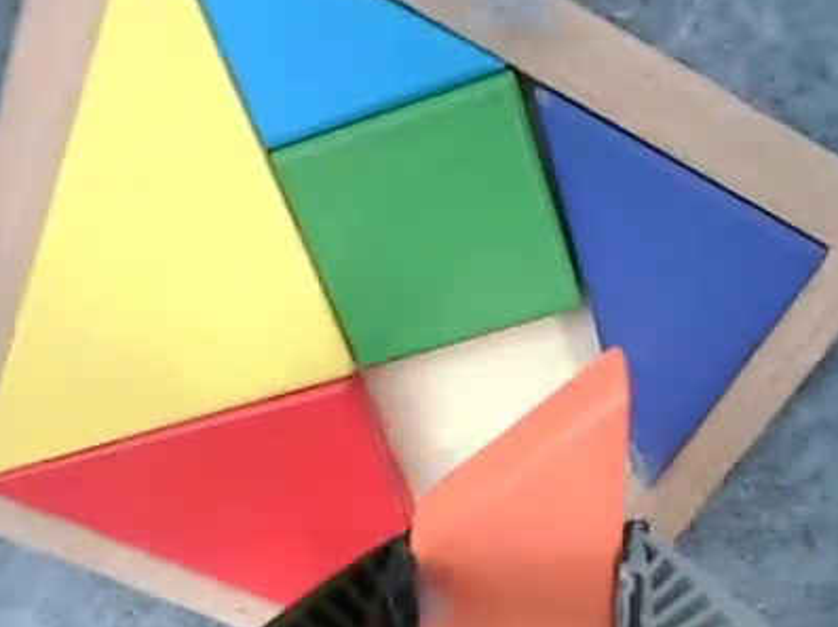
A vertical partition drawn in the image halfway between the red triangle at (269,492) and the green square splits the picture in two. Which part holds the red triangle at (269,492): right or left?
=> left
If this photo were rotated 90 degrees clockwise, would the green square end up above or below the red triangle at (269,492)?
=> below
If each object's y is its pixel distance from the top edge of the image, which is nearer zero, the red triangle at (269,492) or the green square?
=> the green square
